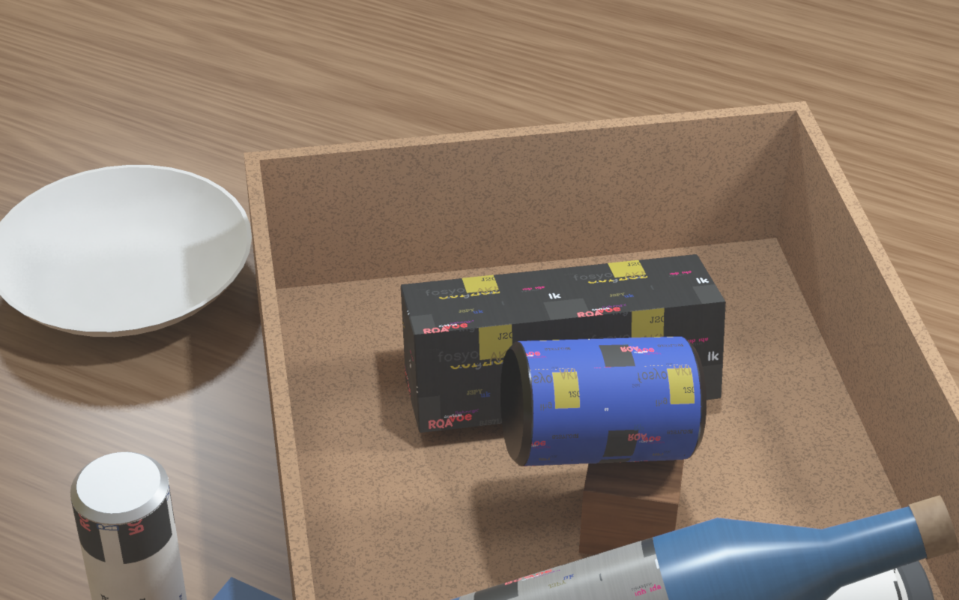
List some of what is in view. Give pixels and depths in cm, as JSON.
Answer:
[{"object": "box", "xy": [546, 307], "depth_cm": 114.8}]

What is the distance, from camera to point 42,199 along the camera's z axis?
1.314 metres

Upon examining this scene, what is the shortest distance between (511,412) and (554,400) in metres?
0.043

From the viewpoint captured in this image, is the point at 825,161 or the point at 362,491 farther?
the point at 825,161

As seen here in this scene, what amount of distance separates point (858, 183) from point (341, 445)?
1.595 ft

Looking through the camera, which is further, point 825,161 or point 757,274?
point 757,274

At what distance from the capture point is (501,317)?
3.732ft

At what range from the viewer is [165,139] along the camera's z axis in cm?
142.6

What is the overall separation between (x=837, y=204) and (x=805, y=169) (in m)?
0.066

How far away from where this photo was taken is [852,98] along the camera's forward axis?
1.479 meters

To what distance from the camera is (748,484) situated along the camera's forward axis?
1.146 m

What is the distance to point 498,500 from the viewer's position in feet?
3.718

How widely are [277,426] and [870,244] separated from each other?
406 mm

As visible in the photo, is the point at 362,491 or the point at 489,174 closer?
the point at 362,491

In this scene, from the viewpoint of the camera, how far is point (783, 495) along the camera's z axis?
3.738ft

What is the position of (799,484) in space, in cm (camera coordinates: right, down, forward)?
(20.7, 11.9, 114.6)

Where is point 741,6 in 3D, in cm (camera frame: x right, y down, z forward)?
(23.4, -26.2, 158.5)

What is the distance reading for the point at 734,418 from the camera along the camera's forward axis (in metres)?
1.191
